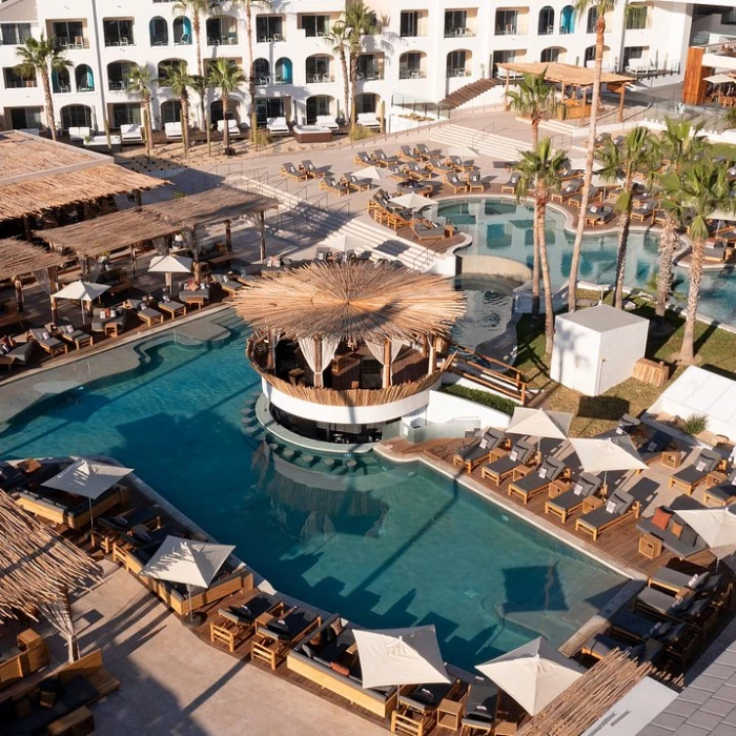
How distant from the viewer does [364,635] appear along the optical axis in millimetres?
18406

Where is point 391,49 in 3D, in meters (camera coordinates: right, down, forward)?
(1.45, -19.54, 61.50)

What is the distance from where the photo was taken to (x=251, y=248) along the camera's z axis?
42.2 meters

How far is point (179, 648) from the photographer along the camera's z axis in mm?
20156

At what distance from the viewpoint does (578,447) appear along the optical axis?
2450 centimetres

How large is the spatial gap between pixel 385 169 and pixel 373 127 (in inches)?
432

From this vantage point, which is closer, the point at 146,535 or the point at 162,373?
the point at 146,535

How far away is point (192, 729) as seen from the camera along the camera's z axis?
1822 cm

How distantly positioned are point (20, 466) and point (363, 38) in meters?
42.3

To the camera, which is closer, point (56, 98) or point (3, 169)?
point (3, 169)

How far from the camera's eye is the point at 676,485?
25.3 m

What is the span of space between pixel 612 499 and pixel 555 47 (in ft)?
155

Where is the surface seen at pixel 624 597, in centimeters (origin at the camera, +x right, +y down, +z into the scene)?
(551, 495, 2156)

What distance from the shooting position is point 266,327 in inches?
1069

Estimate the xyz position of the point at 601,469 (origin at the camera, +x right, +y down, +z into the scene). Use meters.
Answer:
(5.62, 2.44, 24.05)

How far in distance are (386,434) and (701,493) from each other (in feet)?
27.9

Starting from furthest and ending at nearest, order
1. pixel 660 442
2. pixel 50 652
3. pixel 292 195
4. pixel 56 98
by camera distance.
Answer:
pixel 56 98 → pixel 292 195 → pixel 660 442 → pixel 50 652

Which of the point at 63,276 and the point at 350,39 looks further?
the point at 350,39

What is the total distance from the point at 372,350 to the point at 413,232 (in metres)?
15.4

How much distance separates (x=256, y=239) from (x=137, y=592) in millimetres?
24106

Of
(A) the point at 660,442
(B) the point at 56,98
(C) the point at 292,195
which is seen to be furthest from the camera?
(B) the point at 56,98

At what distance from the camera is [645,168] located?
34875 millimetres

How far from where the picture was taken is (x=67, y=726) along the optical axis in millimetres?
17578
